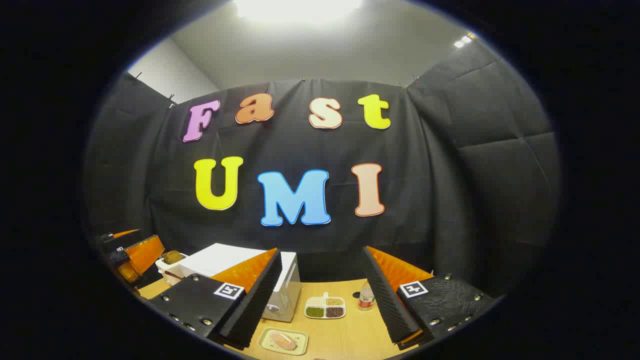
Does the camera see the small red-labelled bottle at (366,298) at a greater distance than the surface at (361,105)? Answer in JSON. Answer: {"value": false}
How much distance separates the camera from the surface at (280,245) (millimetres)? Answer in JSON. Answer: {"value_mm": 674}
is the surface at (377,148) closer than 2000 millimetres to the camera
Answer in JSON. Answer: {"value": true}
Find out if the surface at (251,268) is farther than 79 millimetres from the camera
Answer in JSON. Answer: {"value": true}
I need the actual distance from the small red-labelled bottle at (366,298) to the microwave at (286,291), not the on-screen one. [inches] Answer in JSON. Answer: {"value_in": 10.3}
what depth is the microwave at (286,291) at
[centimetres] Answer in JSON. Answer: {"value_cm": 35.5}
